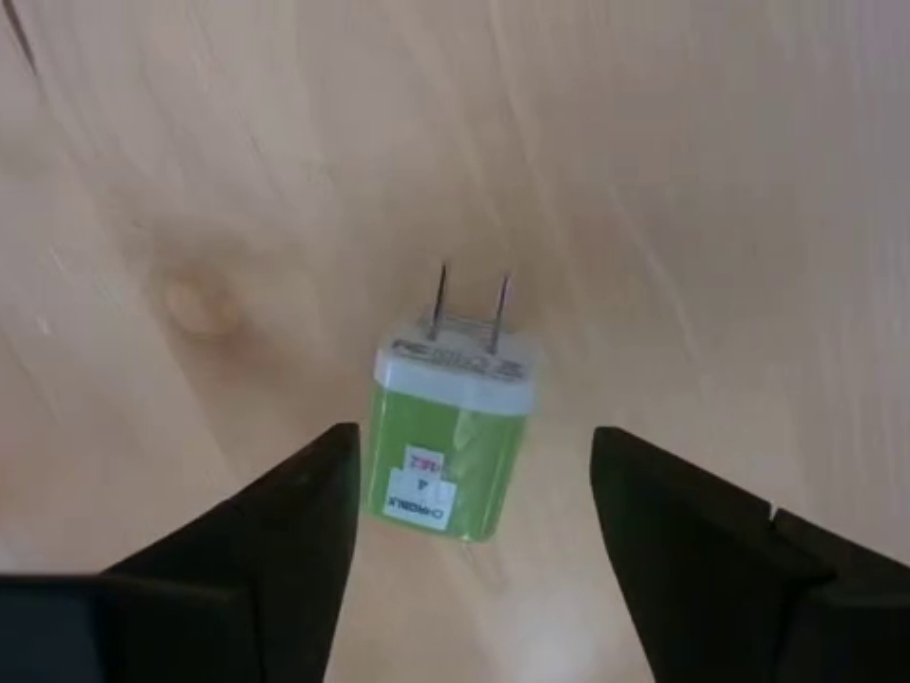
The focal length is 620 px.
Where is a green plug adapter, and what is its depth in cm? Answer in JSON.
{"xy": [452, 441], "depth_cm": 11.6}
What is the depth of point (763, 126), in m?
0.120
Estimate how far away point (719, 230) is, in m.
0.127
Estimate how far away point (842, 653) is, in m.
0.051
